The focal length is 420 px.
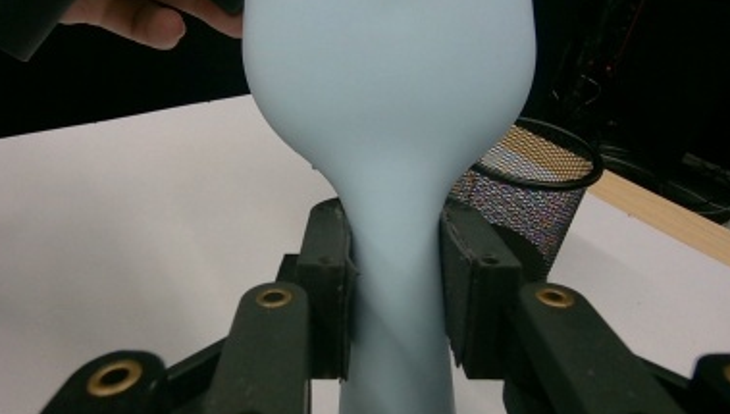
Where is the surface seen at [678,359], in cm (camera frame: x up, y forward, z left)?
(-9.1, 25.4, -18.8)

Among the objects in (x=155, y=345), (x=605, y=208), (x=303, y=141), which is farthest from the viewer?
(x=605, y=208)

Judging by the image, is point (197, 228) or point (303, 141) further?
point (197, 228)

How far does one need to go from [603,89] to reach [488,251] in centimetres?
209.6

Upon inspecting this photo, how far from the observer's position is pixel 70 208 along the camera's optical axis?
0.330m

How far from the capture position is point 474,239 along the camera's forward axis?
0.082m

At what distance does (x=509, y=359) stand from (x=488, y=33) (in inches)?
2.43

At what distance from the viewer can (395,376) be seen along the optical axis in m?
0.084

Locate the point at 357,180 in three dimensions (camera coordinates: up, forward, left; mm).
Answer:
(6, 92, 2)

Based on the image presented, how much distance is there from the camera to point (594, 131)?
1.857 metres

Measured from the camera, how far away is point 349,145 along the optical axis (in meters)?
0.089

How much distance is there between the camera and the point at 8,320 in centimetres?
24.4

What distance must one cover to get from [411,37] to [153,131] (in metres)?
0.432

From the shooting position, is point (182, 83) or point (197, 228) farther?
point (182, 83)

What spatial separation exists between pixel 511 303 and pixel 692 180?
1.976m

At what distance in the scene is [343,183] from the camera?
9.5cm

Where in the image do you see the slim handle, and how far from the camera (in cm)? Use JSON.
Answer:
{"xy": [395, 295], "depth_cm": 8.9}

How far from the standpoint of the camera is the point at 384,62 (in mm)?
83
